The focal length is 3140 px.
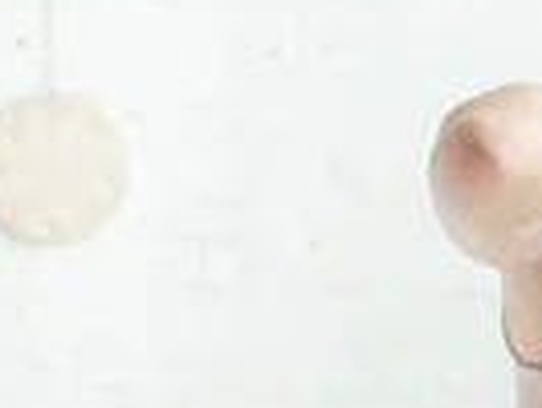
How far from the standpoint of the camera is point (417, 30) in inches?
175

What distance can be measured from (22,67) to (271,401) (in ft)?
1.91

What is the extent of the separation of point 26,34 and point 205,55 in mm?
252

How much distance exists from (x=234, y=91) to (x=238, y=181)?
0.41ft

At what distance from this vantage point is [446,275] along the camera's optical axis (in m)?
4.47

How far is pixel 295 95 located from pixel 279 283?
0.26m

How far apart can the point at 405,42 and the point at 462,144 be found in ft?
9.27

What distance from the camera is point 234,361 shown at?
4.40 meters

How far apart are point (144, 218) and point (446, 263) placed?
1.44ft

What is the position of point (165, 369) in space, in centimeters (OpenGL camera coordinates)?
(-15, -23, -439)

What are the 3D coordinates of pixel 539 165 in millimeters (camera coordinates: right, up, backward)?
(140, 20, -1631)

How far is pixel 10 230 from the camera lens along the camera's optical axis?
433 cm

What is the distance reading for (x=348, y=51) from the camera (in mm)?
4437

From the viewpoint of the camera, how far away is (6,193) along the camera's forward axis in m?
4.32

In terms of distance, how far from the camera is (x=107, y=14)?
4.39 metres

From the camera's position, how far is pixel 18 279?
4360 millimetres

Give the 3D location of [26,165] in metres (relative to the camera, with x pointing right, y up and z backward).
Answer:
(-0.34, 0.05, -4.33)

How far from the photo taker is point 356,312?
175 inches
